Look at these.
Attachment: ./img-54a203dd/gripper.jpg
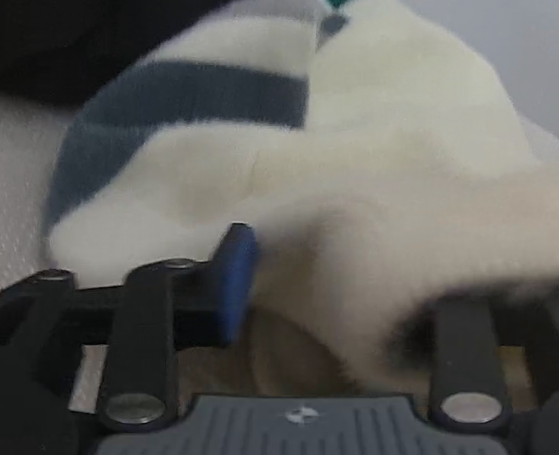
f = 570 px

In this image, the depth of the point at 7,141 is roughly 30.4 centimetres.
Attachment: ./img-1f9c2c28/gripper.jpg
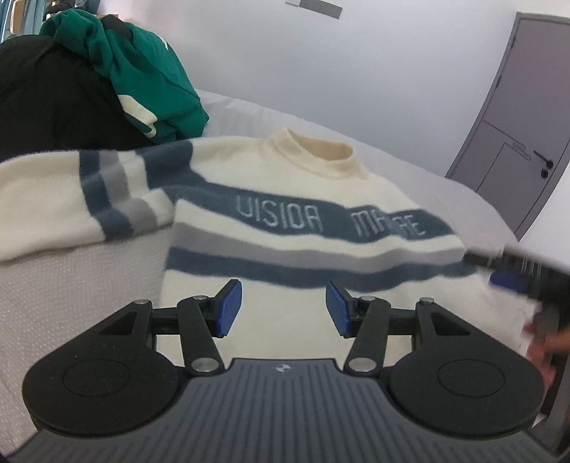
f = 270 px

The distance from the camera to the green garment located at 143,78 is 33.7 centimetres.
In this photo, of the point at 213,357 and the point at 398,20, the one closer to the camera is the point at 213,357.
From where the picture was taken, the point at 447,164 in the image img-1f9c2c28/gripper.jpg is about 174.5 centimetres away.
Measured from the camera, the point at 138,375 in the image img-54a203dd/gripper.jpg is 7.3 centimetres away.
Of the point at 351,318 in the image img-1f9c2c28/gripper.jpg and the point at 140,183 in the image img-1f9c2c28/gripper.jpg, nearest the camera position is the point at 351,318 in the image img-1f9c2c28/gripper.jpg.
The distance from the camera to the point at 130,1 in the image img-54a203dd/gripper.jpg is 32.2 centimetres.
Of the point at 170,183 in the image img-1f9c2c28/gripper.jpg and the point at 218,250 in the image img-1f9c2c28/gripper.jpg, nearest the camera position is the point at 218,250 in the image img-1f9c2c28/gripper.jpg.
